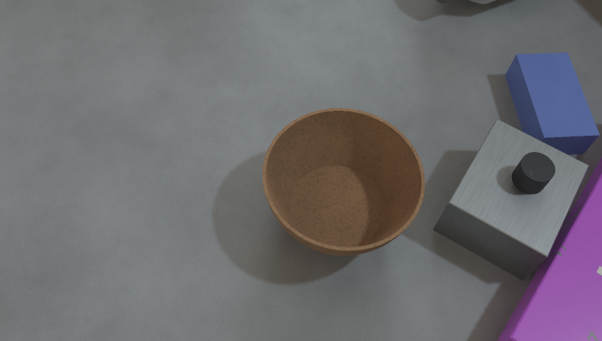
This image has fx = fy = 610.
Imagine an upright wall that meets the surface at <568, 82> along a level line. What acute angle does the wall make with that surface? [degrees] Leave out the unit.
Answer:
90
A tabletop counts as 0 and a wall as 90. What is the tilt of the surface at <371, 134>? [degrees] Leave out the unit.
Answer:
72
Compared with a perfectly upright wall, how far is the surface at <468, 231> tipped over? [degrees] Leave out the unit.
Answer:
0
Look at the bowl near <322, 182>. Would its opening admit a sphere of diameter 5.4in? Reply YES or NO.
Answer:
NO.
